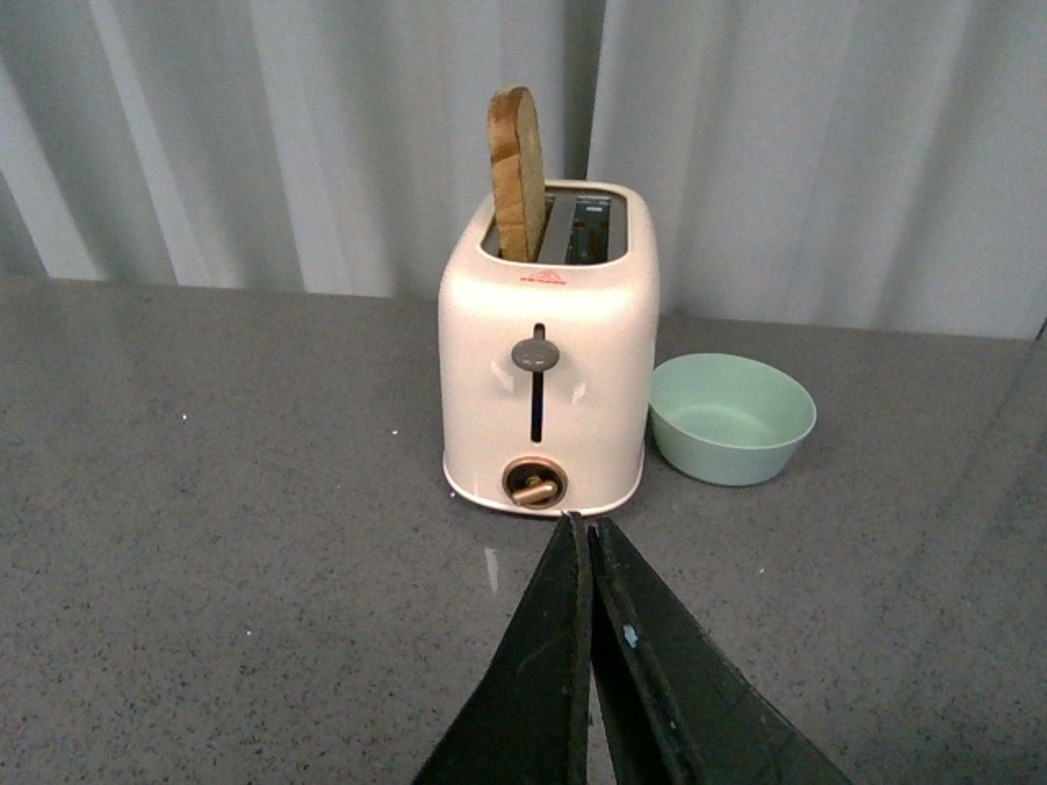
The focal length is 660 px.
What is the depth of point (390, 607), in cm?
36.5
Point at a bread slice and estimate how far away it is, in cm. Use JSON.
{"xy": [517, 170], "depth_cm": 36.0}
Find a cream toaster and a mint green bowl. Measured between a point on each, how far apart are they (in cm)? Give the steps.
Cream toaster: at (547, 339), depth ≈ 32.9 cm
Mint green bowl: at (732, 417), depth ≈ 51.8 cm
Difference in the image plane ≈ 16.0 cm
Depth difference = 51.8 − 32.9 = 18.9 cm
Distance = √(difference in the image plane² + depth difference²) = √(16.0² + 18.9²) = 24.8 cm
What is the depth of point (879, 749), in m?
0.30
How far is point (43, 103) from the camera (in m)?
0.62
